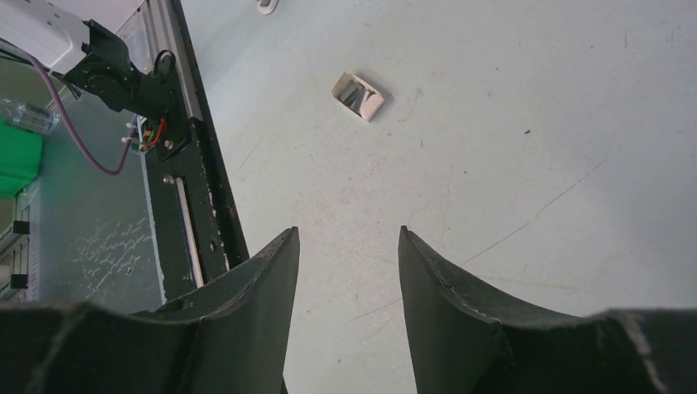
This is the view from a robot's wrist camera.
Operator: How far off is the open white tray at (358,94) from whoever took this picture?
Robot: The image puts the open white tray at (358,94) at a depth of 396 mm.
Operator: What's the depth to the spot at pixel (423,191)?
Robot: By my estimate, the spot at pixel (423,191) is 340 mm from the camera.
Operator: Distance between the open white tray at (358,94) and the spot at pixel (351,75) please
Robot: A string stretched from the open white tray at (358,94) to the spot at pixel (351,75) would measure 26 mm.
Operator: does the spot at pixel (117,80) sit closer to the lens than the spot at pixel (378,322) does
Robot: No
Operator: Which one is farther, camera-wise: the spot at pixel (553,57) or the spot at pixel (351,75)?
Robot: Depth comparison of the spot at pixel (553,57) and the spot at pixel (351,75): the farther is the spot at pixel (351,75).
